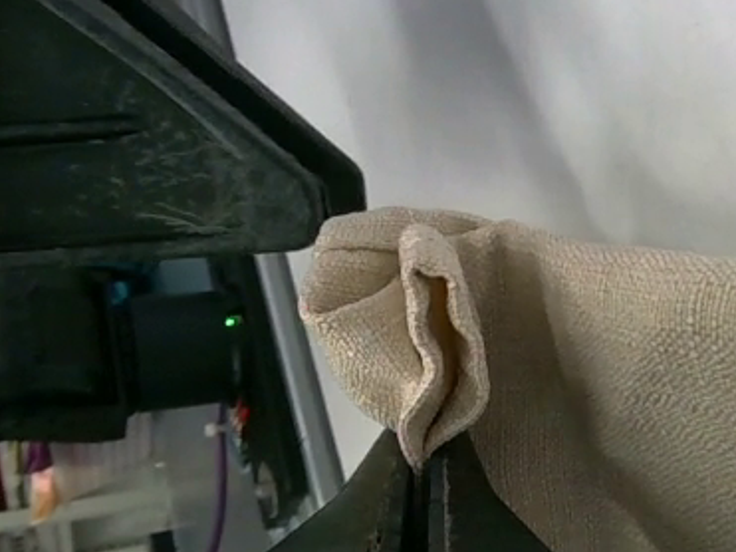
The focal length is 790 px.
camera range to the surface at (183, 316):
40.9 centimeters.
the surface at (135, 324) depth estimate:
40.1 centimeters.
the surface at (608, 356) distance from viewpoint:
12.8 centimeters.
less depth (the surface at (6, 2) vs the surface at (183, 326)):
The surface at (6, 2).
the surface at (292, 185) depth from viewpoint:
13.7 centimeters.
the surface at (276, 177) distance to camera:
13.7 centimeters.
